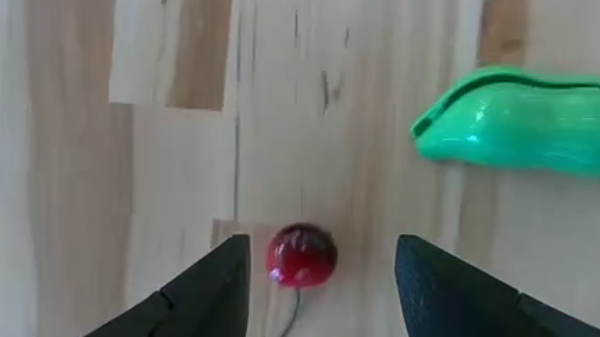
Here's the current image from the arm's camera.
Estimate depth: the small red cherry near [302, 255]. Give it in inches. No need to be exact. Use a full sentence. The small red cherry near [302, 255] appears at a camera distance of 6 inches.
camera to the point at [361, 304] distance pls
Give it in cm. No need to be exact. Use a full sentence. The estimated depth of the point at [361, 304] from the camera is 17 centimeters.
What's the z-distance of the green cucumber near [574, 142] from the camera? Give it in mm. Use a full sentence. The estimated depth of the green cucumber near [574, 142] from the camera is 134 millimeters.
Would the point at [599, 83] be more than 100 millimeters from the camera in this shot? yes
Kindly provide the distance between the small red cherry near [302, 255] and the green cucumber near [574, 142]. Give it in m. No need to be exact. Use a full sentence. The estimated distance from the green cucumber near [574, 142] to the small red cherry near [302, 255] is 0.09 meters.
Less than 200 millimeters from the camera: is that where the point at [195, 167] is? yes
